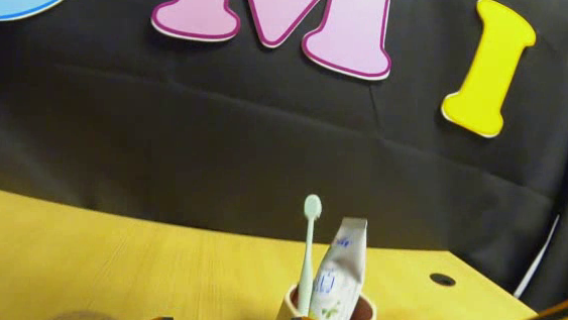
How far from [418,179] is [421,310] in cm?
27.1

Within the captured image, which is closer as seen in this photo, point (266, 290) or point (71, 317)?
point (71, 317)

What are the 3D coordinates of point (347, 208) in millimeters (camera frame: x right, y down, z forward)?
(114, 96, 560)

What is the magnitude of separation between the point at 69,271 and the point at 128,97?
278mm

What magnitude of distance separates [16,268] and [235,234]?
1.193ft

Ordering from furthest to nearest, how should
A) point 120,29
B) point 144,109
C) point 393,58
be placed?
1. point 393,58
2. point 144,109
3. point 120,29

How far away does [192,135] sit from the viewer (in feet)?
1.483

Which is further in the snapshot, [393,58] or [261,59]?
[393,58]

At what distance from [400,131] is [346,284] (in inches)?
14.69

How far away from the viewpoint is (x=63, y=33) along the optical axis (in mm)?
342

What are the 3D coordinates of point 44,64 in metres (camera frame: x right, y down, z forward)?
(-0.339, -0.168, 0.356)

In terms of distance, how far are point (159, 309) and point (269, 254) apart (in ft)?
0.765

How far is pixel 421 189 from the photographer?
58.1 centimetres

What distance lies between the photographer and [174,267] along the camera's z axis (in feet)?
1.302

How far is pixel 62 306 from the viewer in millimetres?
236

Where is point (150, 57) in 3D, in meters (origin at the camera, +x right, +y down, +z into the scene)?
(-0.175, -0.162, 0.391)

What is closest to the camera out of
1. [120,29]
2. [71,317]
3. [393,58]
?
[71,317]

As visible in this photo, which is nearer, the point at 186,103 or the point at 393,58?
the point at 186,103

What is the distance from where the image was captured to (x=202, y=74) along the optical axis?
41.7cm

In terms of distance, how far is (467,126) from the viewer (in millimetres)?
552

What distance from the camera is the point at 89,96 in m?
0.396

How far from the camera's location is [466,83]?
1.695 ft

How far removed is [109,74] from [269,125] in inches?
9.72
